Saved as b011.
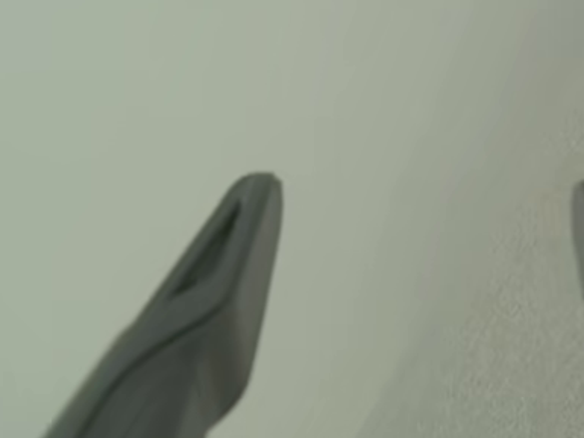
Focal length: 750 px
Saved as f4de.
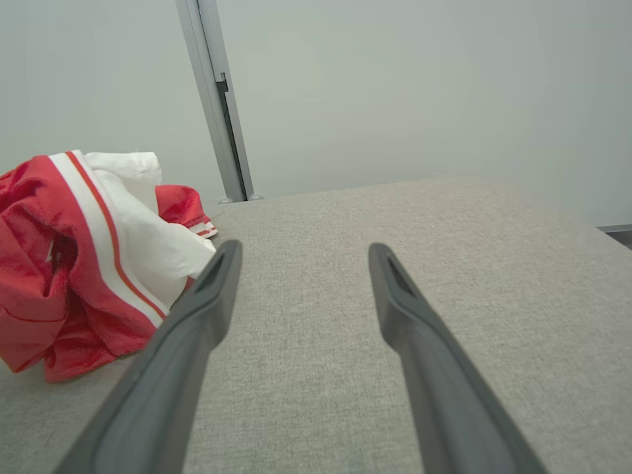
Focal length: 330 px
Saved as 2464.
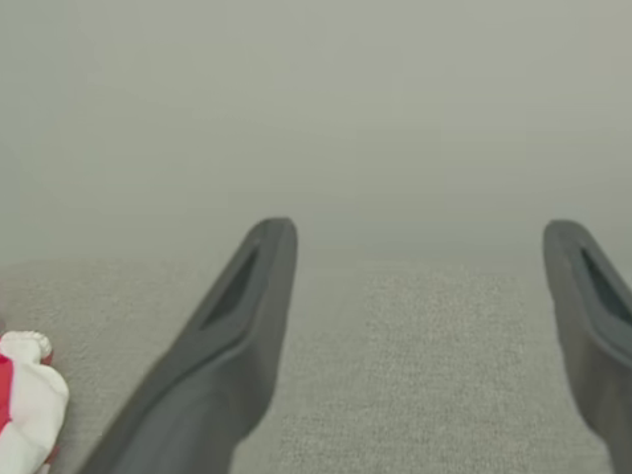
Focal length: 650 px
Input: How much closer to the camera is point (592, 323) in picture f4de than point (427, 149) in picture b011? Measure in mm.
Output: 572 mm.
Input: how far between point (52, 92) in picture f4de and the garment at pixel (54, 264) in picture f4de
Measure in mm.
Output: Around 633 mm.
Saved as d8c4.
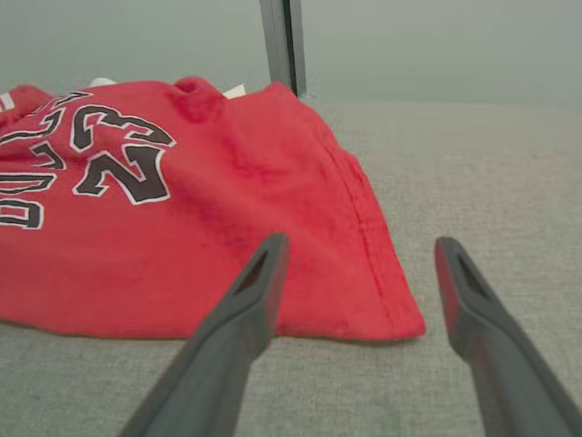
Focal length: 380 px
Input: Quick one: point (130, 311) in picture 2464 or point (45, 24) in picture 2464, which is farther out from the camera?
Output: Point (45, 24) in picture 2464.
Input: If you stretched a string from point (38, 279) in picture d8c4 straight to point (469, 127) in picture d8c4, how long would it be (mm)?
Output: Around 334 mm.
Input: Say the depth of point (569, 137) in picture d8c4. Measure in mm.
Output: Around 303 mm.
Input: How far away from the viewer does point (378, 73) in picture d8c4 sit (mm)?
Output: Around 644 mm.
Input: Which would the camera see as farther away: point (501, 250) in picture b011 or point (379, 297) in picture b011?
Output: Point (379, 297) in picture b011.
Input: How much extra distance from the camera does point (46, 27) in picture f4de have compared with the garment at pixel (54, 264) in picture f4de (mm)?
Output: Around 368 mm.
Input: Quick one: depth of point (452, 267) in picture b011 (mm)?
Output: Around 886 mm.
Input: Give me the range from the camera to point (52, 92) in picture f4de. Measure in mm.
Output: Around 594 mm.
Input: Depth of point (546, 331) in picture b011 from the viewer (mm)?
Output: Around 312 mm.
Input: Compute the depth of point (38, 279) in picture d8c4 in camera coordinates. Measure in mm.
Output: Around 210 mm.
